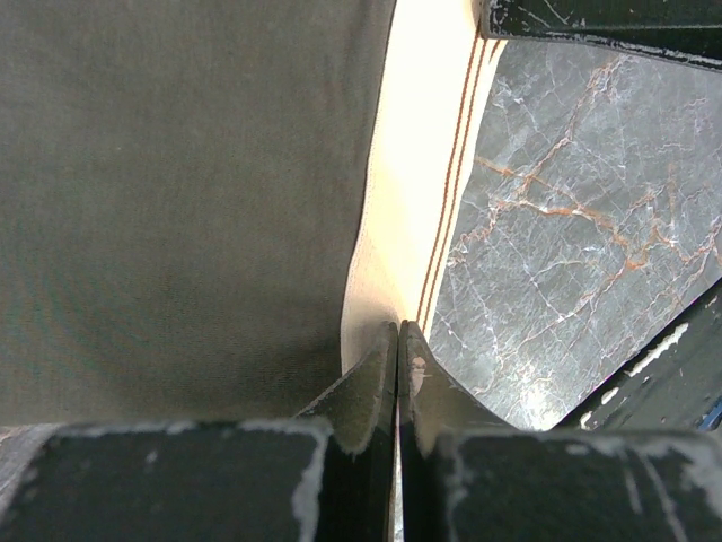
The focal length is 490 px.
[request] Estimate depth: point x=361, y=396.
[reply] roughly 0.090 m
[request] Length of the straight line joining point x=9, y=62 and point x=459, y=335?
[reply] roughly 0.142 m
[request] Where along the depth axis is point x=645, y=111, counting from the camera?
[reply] roughly 0.197 m
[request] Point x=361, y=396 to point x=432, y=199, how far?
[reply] roughly 0.082 m
